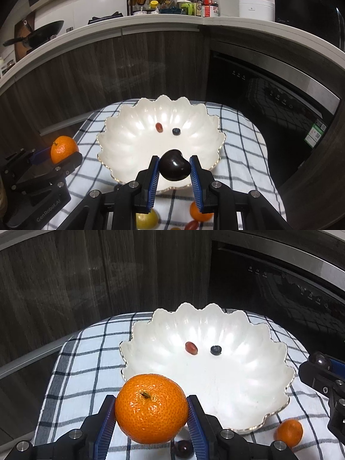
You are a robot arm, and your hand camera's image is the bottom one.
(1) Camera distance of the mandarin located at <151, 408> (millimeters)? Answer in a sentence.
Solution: The depth of the mandarin located at <151, 408> is 93mm.
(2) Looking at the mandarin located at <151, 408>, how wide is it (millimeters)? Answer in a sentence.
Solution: The width across the mandarin located at <151, 408> works out to 42mm.
